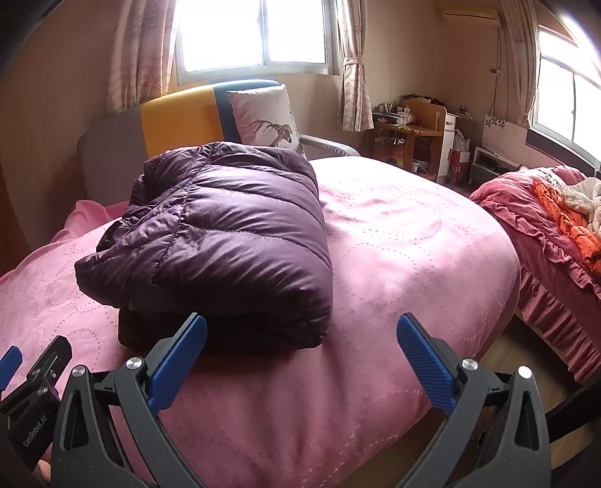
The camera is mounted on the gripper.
the wooden desk near column 413, row 127 depth from viewpoint (inches) ... 57.9
farther from lens, the pink bedspread near column 406, row 240 or the spot at column 262, row 275 ... pink bedspread near column 406, row 240
the white pillow near column 266, row 116 distance from lens (inches) ... 36.2
more remote of the spot at column 358, row 105 and the spot at column 225, row 229 ... spot at column 358, row 105
the spot at column 303, row 104 or the spot at column 244, row 59 farther away ... spot at column 303, row 104
